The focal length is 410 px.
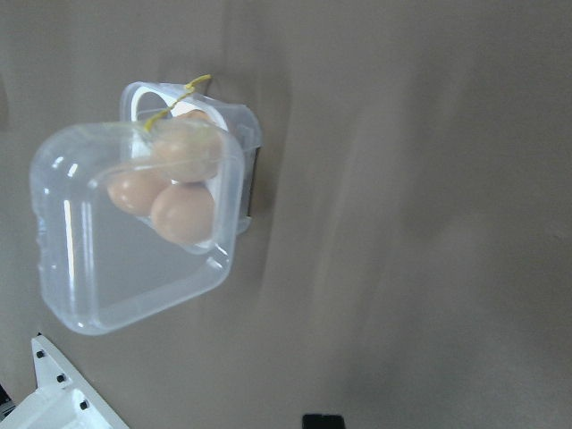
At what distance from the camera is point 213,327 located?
35.2 centimetres

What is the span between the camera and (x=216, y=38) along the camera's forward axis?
0.27 m

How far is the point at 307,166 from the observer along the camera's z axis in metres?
0.25

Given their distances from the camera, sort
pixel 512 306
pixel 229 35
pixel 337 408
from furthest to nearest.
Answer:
1. pixel 337 408
2. pixel 229 35
3. pixel 512 306

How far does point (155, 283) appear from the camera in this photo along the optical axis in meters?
0.22

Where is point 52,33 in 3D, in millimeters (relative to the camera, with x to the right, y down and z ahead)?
(-224, -171, 393)

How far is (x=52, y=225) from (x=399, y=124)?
16.3 cm

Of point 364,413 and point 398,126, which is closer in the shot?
point 398,126

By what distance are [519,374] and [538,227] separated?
7.6cm

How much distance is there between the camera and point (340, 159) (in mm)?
233

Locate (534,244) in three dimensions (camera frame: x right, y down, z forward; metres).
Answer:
(0.110, 0.014, 0.183)

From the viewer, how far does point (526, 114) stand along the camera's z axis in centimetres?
17.3

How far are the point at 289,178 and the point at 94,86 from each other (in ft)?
0.74

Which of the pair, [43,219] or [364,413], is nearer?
[43,219]

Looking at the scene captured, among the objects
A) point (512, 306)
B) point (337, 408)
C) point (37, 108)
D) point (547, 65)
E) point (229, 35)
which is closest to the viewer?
point (547, 65)

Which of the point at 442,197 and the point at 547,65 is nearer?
the point at 547,65

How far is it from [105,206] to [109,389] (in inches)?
17.37

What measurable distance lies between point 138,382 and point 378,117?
41.2 cm

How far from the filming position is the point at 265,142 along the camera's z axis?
0.26 meters

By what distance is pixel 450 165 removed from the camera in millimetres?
197

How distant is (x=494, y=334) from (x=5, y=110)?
57.1 cm

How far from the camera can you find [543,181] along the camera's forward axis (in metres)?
0.17

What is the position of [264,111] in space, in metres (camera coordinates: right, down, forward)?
(-0.014, -0.064, 0.258)
